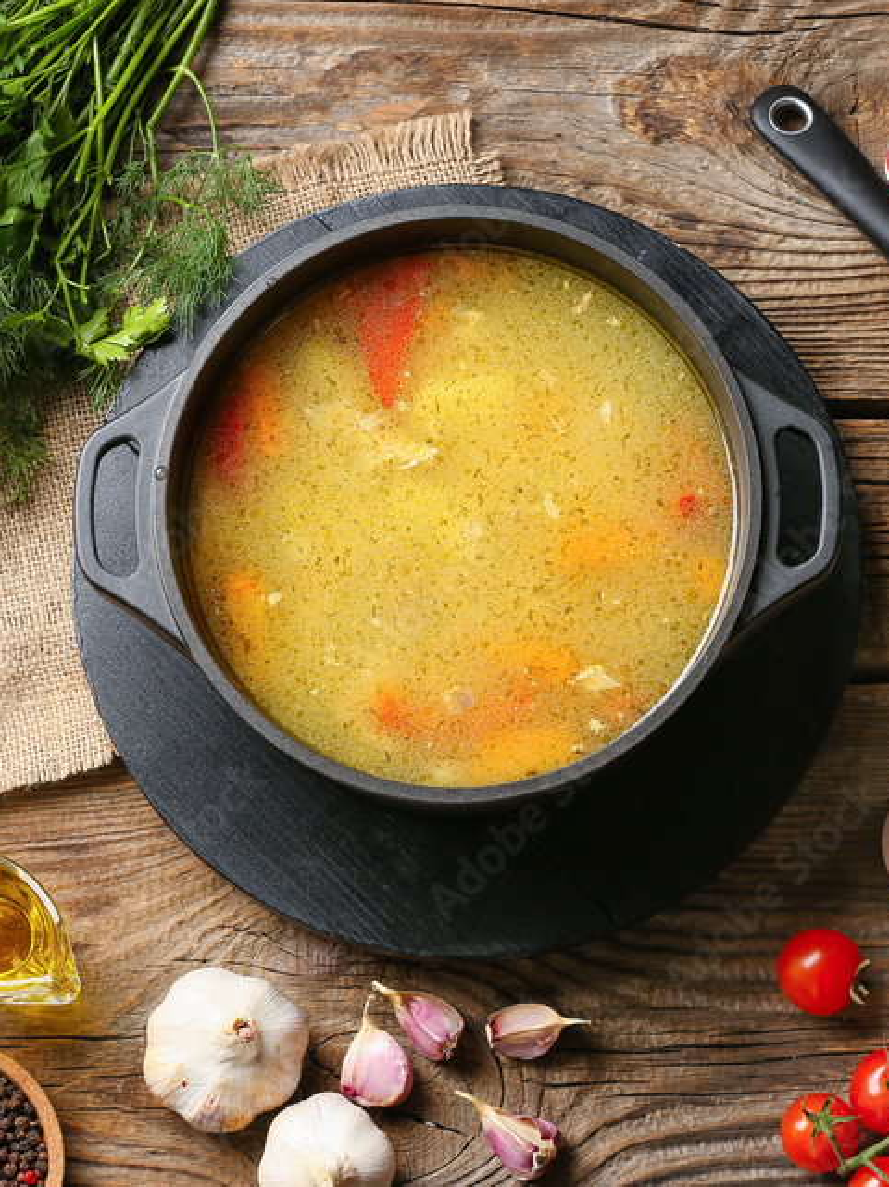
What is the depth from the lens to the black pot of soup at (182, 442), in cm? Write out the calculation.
Edges: (243, 258), (716, 674)
Real span across the view ~ 23.2 cm
Span in pixels = sqrt((716 - 243)**2 + (674 - 258)**2) = 630 px
Focal length ~ 2930 px
Depth = focal length * real span / span in pixels = 2930 * 23.2 / 630 = 107.9 cm
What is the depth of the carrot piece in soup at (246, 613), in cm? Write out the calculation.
Edges: (233, 574), (260, 647)
Real span across the view ~ 2.9 cm
Span in pixels = sqrt((260 - 233)**2 + (647 - 574)**2) = 78 px
Depth = focal length * real span / span in pixels = 2930 * 2.9 / 78 = 108.9 cm
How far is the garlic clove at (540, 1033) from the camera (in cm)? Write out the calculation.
Edges: (486, 1021), (589, 1021)
Real span across the view ~ 3.9 cm
Span in pixels = 589 - 486 = 103 px
Depth = focal length * real span / span in pixels = 2930 * 3.9 / 103 = 110.9 cm
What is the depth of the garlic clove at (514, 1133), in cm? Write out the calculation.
Edges: (456, 1094), (559, 1131)
Real span across the view ~ 4.2 cm
Span in pixels = sqrt((559 - 456)**2 + (1131 - 1094)**2) = 109 px
Depth = focal length * real span / span in pixels = 2930 * 4.2 / 109 = 112.9 cm
